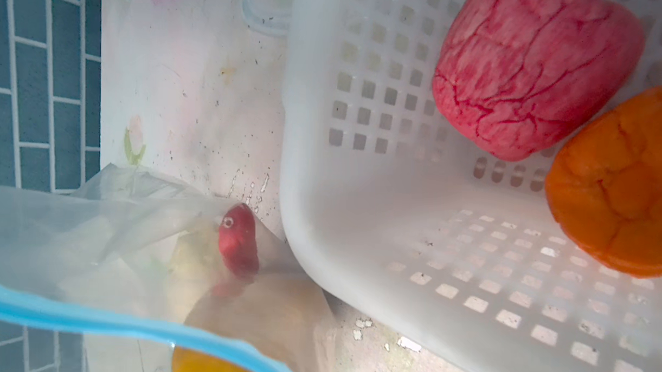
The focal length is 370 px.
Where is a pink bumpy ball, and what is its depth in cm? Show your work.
Location: (534, 55)
Opposite edges: (455, 17), (601, 108)
Span in pixels = √((601 − 455)² + (108 − 17)²) = 172 px
Actual span ≈ 6.2 cm
Distance = focal length × actual span / span in pixels = 370 × 6.2 / 172 = 13.3 cm
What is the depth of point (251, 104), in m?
0.321
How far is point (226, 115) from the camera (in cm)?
34.4
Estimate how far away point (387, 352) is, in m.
0.255
